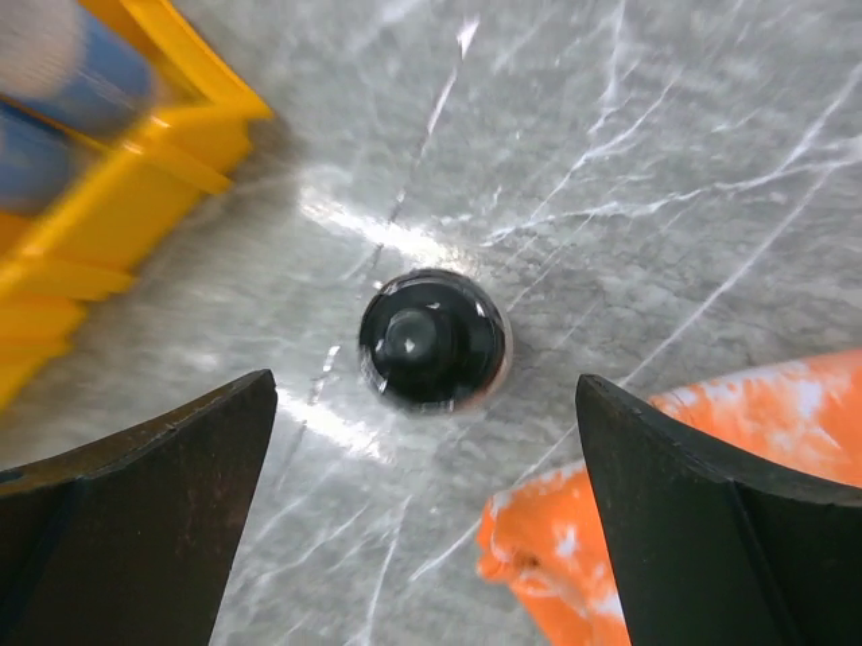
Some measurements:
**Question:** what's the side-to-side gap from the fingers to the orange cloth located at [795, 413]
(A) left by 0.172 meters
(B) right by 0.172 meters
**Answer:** (B)

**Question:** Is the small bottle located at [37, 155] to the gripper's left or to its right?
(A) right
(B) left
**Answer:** (B)

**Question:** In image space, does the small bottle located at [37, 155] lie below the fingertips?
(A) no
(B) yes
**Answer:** (A)

